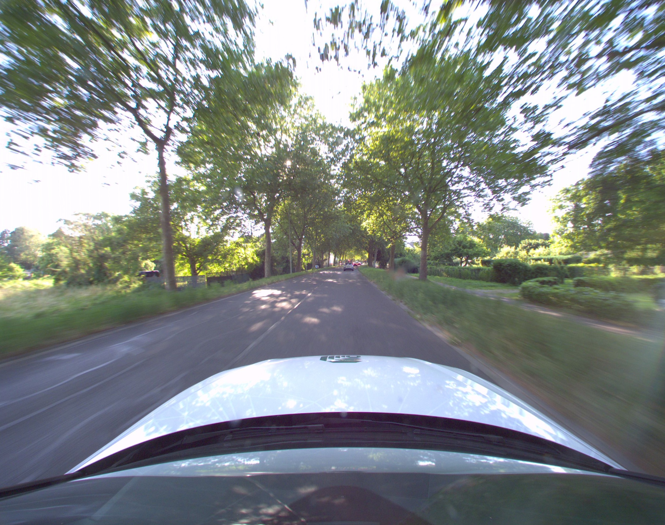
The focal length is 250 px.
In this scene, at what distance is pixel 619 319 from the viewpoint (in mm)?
9956

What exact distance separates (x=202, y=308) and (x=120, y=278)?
20201 mm

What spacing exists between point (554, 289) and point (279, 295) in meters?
14.8

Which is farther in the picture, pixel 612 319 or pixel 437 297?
pixel 612 319

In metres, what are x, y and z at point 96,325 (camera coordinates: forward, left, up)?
(5.75, 5.57, -1.47)

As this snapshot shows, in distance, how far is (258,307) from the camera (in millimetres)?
8589

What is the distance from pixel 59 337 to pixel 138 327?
4.21 ft

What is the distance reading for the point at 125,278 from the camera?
22.8 metres

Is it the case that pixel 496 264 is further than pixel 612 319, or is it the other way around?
pixel 496 264

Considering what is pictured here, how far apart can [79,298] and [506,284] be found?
33761mm

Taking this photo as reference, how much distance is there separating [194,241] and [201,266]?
14.8 ft

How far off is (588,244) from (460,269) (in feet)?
72.5

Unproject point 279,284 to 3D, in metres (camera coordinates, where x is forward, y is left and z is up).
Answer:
(17.87, 4.13, -1.65)

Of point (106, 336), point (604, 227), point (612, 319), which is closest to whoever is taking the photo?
point (106, 336)

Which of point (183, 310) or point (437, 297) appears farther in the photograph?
point (183, 310)

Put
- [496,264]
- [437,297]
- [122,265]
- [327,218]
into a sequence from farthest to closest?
[327,218], [496,264], [122,265], [437,297]

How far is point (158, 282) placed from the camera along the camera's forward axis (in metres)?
22.8

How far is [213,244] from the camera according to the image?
26488mm

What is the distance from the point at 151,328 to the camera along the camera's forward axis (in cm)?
602

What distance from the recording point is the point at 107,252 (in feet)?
79.2

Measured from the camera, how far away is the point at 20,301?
16007 millimetres

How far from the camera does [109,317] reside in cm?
642

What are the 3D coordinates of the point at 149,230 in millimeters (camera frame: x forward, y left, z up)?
(23724, 17904, 2888)
